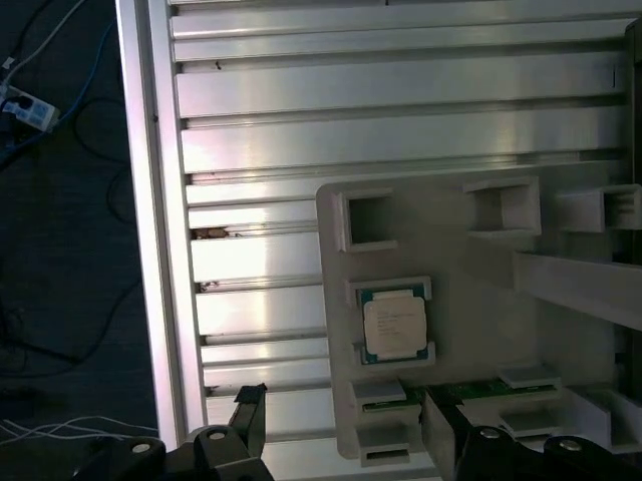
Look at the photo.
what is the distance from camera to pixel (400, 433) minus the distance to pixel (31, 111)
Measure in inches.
-29.6
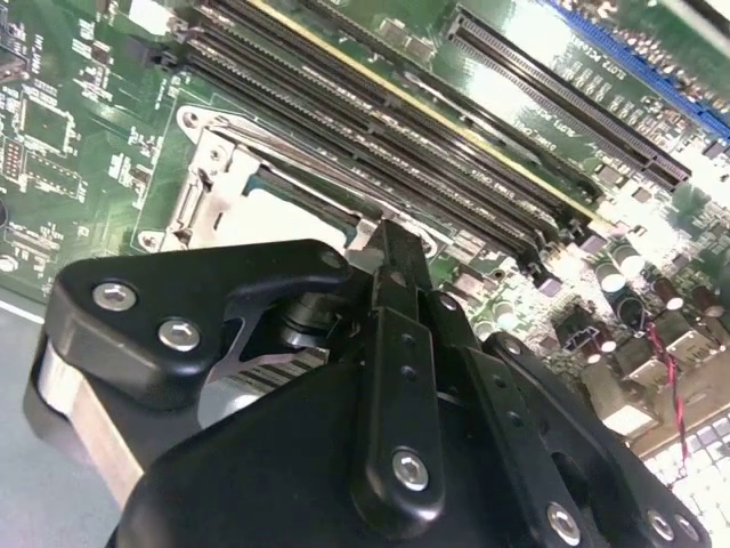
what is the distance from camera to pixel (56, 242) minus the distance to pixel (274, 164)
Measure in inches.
1.2
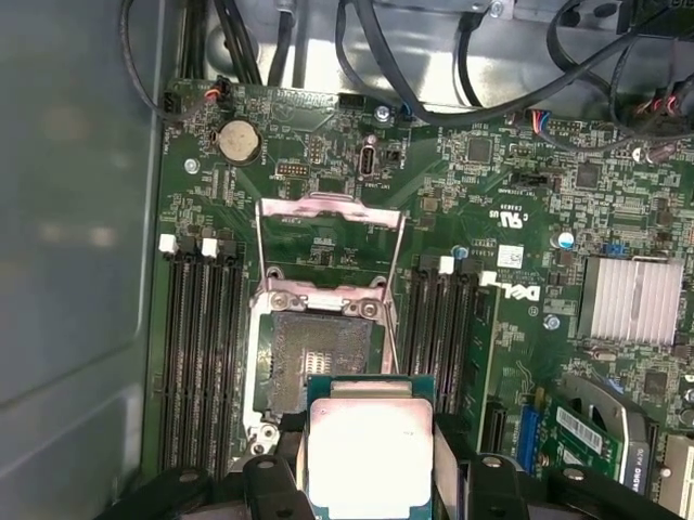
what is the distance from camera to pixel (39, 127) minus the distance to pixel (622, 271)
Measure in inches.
-3.2
